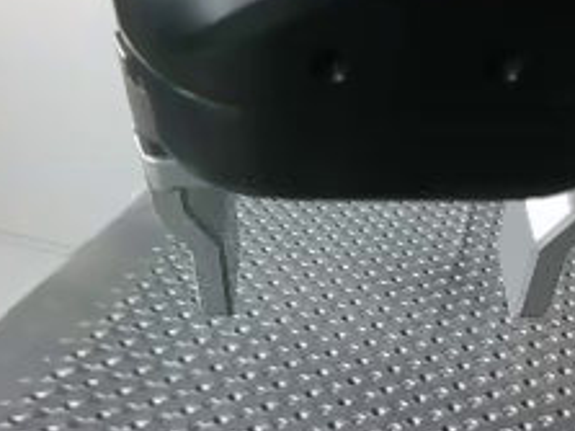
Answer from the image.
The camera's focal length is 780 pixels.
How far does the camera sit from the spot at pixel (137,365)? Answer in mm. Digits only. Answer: 462
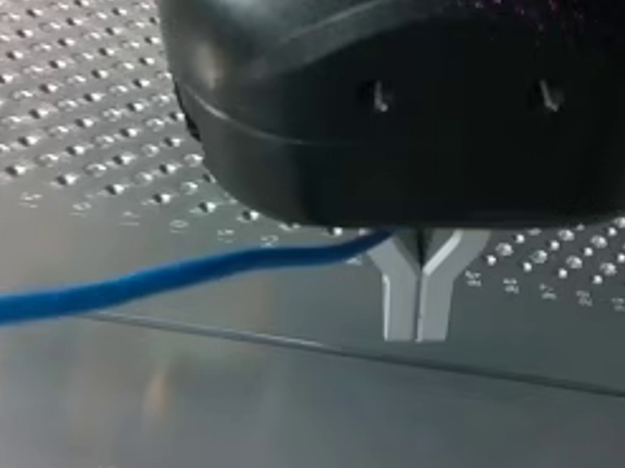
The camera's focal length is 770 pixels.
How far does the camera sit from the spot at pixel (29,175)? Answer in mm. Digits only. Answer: 336
